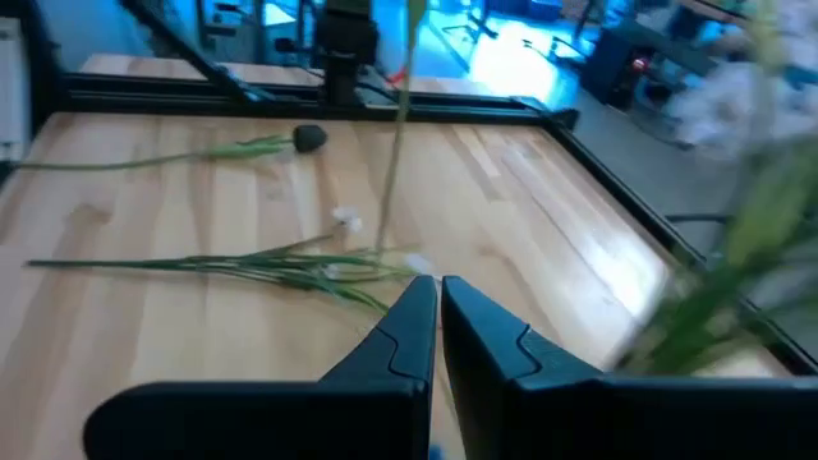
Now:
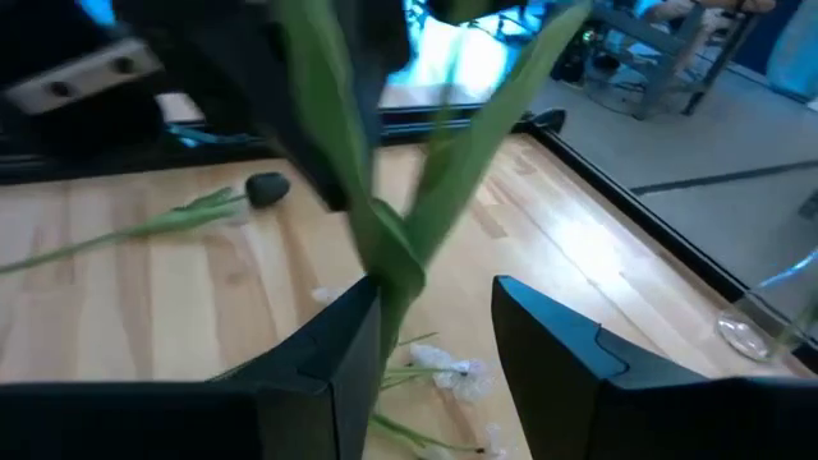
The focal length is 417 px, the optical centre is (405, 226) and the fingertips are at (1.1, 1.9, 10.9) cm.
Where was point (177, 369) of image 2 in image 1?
[227, 245]
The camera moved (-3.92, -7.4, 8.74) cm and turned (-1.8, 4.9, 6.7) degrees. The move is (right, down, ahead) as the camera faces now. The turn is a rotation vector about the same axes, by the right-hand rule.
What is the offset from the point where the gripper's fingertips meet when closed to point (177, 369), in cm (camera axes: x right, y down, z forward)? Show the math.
Same point in image 1: (227, 245)
Lens distortion: small
Corrected for the turn = (227, 245) rotated by (1.8, -4.9, -6.7) degrees = (186, 256)
Disparity in y = 256 - 369 = -113 px
Pixels from centre = 256 - 226 = 30 px
Depth = (focal length * move down - pixels from centre * move ahead) / disparity = (417 * (-7.4) - 30 * 8.74) / (-113) = (-3085.8 - 262.2) / (-113) = -3348 / (-113) = 29.6 cm
Right of the camera: about -16.4 cm
Down from the camera: about 10.3 cm
From the fingertips = (right, down, depth) - fingertips = (-16.4, 10.3, 29.6) - (1.1, 1.9, 10.9) = (-17.5, 8.4, 18.7) cm
Between the fingers? no
